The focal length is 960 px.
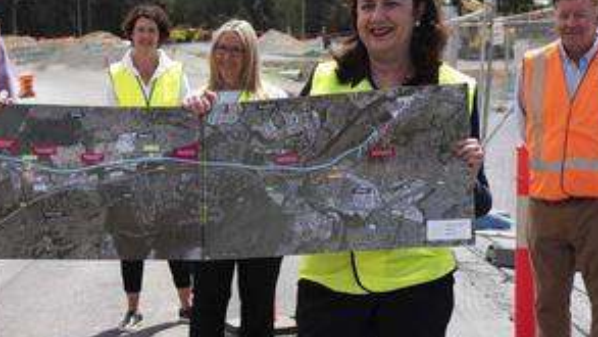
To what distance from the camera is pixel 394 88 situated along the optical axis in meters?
3.19

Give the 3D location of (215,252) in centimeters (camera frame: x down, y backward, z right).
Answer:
(29, -338, -29)

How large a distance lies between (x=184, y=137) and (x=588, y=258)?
9.17 ft

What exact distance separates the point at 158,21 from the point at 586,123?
2.96m

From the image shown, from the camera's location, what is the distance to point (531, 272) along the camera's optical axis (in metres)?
5.89

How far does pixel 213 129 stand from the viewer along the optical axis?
330 centimetres

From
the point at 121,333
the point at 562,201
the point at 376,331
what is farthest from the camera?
the point at 121,333

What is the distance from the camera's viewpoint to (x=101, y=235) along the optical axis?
3353 millimetres

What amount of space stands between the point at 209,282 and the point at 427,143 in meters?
2.52

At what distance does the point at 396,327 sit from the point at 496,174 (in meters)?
10.7

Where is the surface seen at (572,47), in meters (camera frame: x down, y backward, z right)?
(-0.66, -5.35, 1.49)

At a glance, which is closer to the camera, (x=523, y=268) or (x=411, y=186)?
(x=411, y=186)

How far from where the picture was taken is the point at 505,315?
7.13m

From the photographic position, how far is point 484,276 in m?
8.35

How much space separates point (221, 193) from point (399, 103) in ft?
2.24

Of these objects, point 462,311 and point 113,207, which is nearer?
point 113,207

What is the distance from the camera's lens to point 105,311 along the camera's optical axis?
725 centimetres

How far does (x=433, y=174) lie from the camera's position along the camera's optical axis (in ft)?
10.7

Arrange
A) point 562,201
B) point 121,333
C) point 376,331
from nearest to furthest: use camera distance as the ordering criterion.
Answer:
point 376,331, point 562,201, point 121,333

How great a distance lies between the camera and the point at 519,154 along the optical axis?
237 inches

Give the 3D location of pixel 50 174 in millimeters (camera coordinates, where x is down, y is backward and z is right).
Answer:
(21, -3284, -857)

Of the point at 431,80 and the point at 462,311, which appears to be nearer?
the point at 431,80

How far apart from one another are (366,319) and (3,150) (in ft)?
4.36
